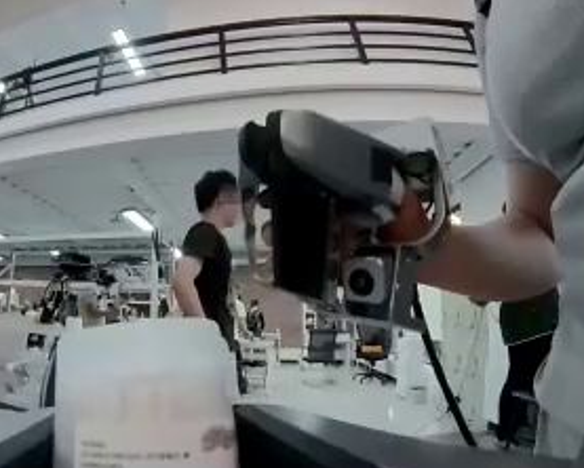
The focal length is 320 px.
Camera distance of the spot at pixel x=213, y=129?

2.42 m

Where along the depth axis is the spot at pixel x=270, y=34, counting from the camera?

2.96 m

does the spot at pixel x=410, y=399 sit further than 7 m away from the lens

No

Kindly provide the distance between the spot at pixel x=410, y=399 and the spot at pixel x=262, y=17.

4.88 m

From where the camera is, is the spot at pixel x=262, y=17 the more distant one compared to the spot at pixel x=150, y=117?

Yes

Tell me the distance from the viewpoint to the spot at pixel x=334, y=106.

2.61 m

